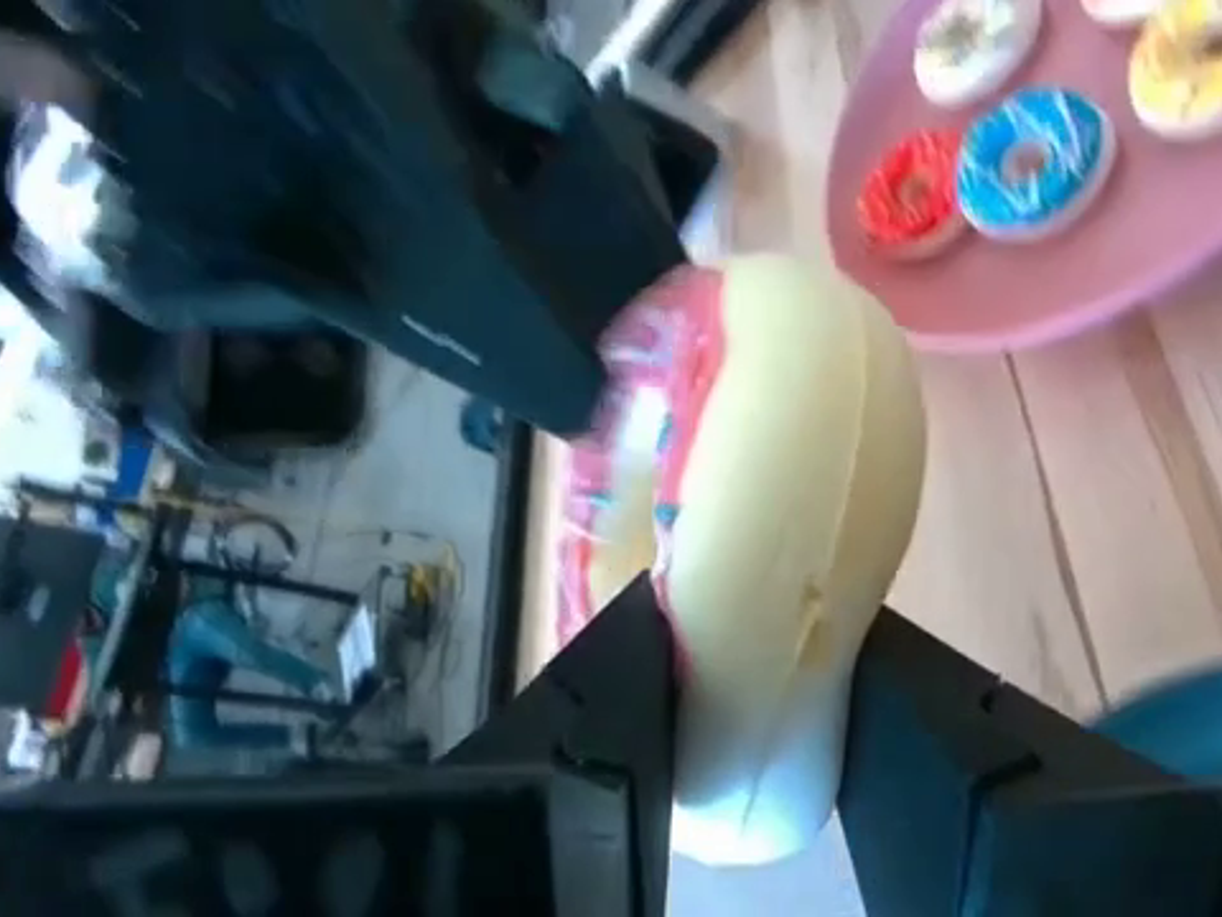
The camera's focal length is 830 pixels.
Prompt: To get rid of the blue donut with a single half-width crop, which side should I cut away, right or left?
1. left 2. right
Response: 2.

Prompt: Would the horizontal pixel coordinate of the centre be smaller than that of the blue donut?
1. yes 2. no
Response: 1.

